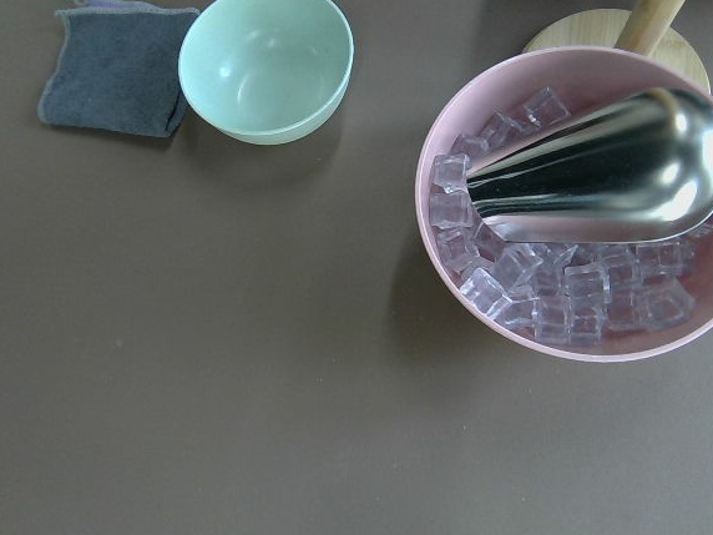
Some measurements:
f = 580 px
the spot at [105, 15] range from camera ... 0.510 meters
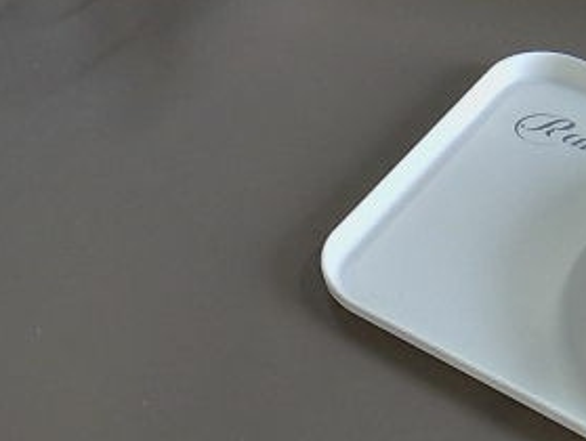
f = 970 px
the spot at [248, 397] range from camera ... 0.437 meters
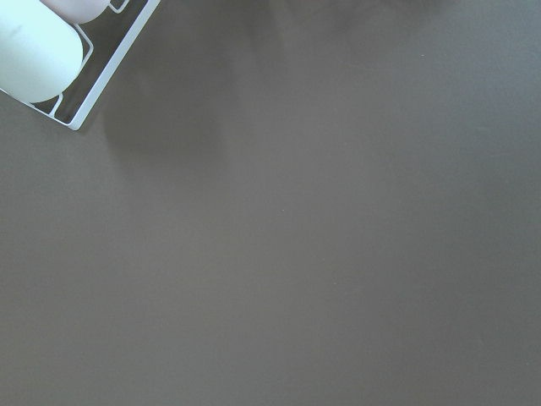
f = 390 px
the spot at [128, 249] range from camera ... 0.377 meters
